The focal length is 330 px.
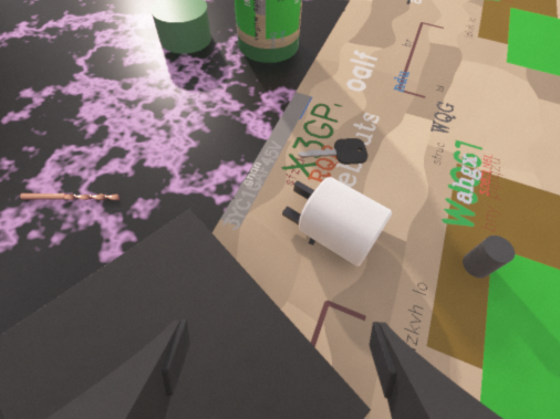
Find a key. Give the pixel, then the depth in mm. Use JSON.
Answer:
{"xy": [342, 152], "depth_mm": 268}

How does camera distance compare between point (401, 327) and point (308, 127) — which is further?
point (308, 127)

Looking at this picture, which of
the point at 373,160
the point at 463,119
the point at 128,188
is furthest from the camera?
the point at 463,119

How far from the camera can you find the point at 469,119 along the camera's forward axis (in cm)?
29.7

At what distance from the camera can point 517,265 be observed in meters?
0.224

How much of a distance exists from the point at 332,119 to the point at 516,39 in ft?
0.833

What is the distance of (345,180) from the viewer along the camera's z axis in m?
0.257

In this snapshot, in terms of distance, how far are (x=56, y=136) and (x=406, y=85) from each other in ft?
1.028

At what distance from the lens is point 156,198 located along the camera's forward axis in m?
0.243

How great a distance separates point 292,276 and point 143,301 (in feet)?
0.295

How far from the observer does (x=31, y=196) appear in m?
0.236

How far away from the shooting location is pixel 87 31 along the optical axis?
35.0 cm

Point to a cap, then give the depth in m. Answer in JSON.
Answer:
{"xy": [488, 257], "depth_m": 0.199}

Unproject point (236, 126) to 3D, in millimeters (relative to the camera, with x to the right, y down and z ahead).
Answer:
(-37, -71, 284)

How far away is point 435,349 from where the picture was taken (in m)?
0.194

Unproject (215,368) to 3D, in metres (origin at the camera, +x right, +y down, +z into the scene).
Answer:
(-0.030, 0.075, 0.156)

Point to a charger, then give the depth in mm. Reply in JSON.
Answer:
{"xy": [340, 218], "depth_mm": 197}

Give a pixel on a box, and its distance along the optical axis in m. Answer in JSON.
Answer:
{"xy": [137, 303], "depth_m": 0.171}

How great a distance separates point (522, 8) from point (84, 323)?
54.9 cm

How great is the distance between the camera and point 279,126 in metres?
0.285

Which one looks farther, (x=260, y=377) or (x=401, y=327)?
(x=401, y=327)
